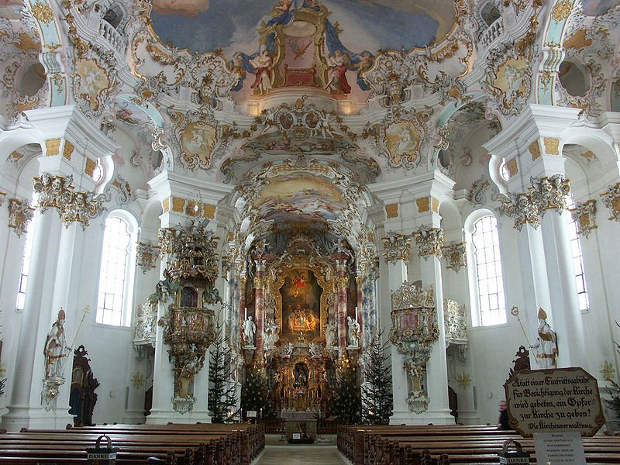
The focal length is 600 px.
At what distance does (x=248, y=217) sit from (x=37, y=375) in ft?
48.9

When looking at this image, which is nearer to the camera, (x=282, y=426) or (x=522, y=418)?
(x=522, y=418)

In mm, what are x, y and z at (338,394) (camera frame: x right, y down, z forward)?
(1326, 7613, 28156)

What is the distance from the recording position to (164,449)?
22.8 feet

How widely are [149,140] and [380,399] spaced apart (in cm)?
1129

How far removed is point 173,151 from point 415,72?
7.81 metres

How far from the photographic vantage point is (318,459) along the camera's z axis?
50.0 ft

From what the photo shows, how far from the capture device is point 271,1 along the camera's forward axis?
17688 millimetres

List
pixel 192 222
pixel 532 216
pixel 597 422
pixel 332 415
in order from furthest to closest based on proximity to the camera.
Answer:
1. pixel 332 415
2. pixel 192 222
3. pixel 532 216
4. pixel 597 422

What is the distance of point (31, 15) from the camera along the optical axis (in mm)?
13258

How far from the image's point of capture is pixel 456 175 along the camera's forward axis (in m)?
20.6

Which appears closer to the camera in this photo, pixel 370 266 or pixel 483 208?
pixel 483 208

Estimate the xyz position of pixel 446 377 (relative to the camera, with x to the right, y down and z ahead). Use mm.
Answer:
(3865, 4106, 16969)

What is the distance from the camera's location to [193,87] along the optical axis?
18.5 m

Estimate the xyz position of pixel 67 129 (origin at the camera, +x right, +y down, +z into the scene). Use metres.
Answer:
(-5.44, -2.33, 13.50)

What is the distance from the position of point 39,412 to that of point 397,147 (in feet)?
40.3

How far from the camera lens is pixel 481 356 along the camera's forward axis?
19.0m

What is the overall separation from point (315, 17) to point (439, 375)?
1111 cm

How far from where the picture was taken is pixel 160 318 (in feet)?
55.7

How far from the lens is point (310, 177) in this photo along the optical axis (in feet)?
77.7

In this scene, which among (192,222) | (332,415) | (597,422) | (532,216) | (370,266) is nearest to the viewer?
(597,422)

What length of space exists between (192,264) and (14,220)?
4.89 meters

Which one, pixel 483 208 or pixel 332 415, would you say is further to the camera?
pixel 332 415
